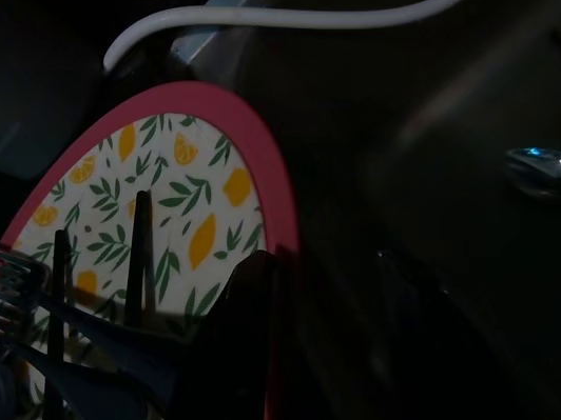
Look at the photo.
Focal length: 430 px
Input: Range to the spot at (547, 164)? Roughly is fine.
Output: 291 millimeters
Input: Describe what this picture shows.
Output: A dimly lit view of a round plate with a red rim and a pattern of yellow fruit and green leaves, with dark utensil-like objects over it, a white tube along the top and a dark surface to the right.
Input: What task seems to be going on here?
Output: The robot may be handling dishes or utensils, but the photo is too dark to be sure.
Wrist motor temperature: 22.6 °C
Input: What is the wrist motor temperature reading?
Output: 22.6 °C
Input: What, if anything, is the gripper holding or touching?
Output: Too dark to tell for sure
